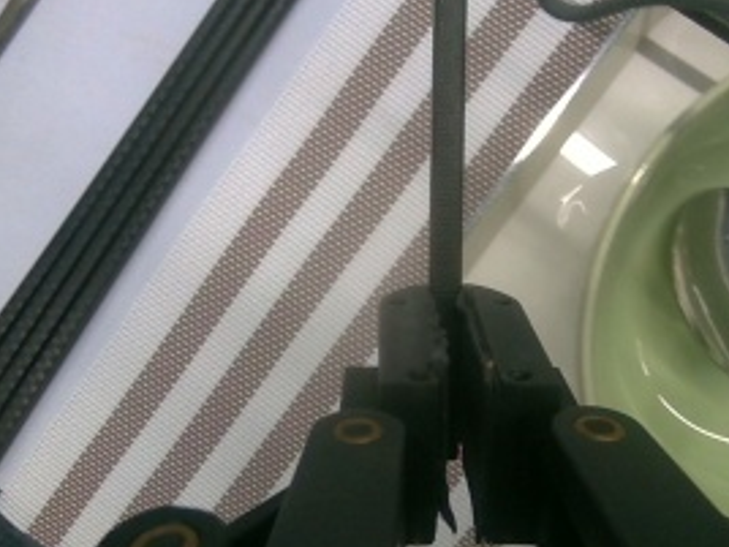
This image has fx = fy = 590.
Q1. The point at [648, 200] to the steel tray at [578, 197], how far?
A1. ~3 cm

Q2. Please verify whether the lens is less than 3 cm from the point at [518, 349].
A2. nope

Q3. Is the point at [91, 229] less than 10 cm away from where the picture was taken?
A3. nope

Q4. Which lies at the greater depth: the point at [648, 200] or the steel tray at [578, 197]?
A4. the steel tray at [578, 197]

Q5. Need the closer of the point at [278, 300] and the point at [711, 129] to the camera.
A5. the point at [711, 129]

